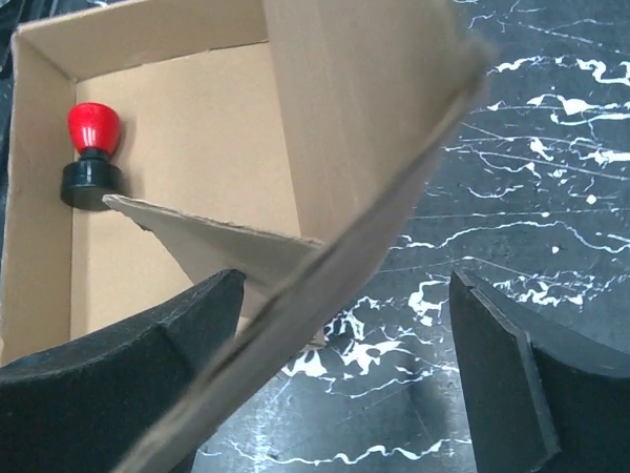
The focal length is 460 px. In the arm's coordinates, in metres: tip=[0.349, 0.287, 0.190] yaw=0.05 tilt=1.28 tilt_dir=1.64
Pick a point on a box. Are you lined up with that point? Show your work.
Box: at (255, 134)
Going straight down, the gripper lands at: (365, 351)
Gap right in the picture ≈ -0.084 m
Gap up in the picture ≈ 0.166 m
Picture right, in the arm's axes = (cos(yaw), sin(yaw)) = (cos(0.05), sin(0.05)) = (0.999, 0.050)
Picture up, in the arm's axes = (-sin(yaw), cos(yaw)) = (-0.050, 0.999)
Move = gap right * picture right + gap up * picture up = -0.084 * (0.999, 0.050) + 0.166 * (-0.050, 0.999) = (-0.092, 0.162) m
Goal = tip + move = (0.349, 0.287) + (-0.092, 0.162) = (0.257, 0.449) m
Distance to move = sqrt((-0.092)^2 + 0.162^2) = 0.186 m
Lined up (within 0.02 m)? 0.186 >= 0.02, so no
